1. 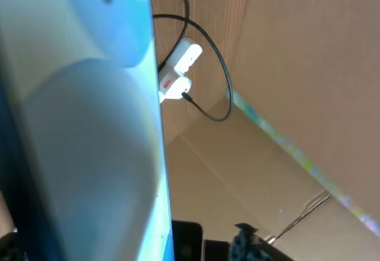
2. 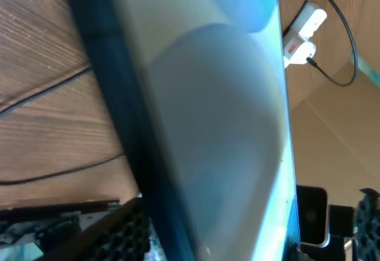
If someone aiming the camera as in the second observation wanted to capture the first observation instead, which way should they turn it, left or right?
right

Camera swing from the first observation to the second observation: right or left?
left

